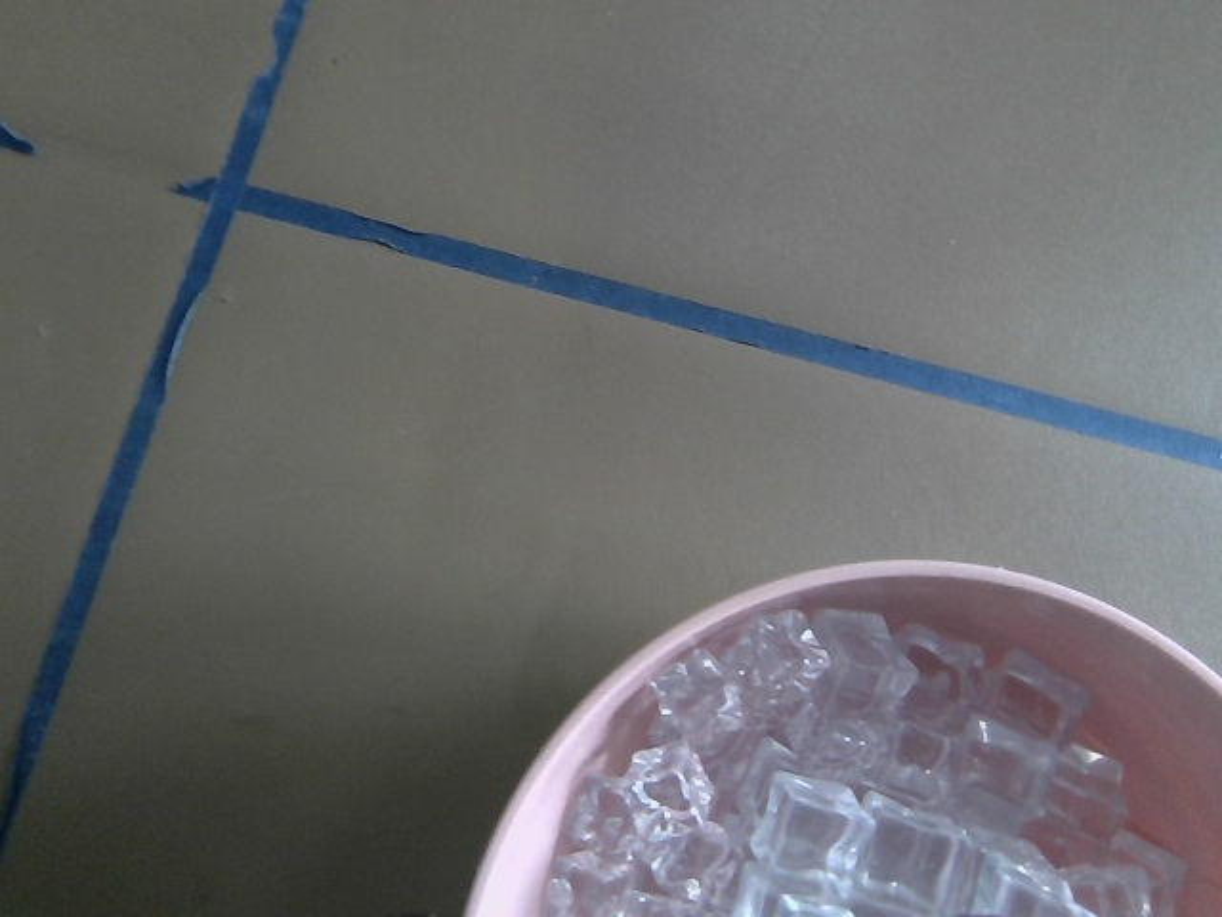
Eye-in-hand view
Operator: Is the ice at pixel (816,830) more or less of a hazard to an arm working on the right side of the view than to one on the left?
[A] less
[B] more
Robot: B
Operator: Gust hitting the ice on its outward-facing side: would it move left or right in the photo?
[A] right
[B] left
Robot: B
